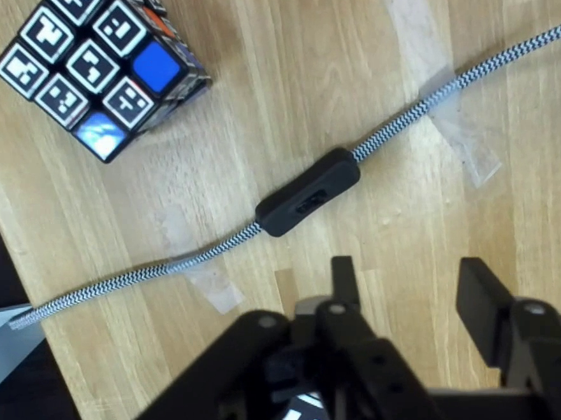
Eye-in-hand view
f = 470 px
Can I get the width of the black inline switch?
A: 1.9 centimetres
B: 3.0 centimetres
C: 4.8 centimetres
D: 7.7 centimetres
A: 1.9 centimetres
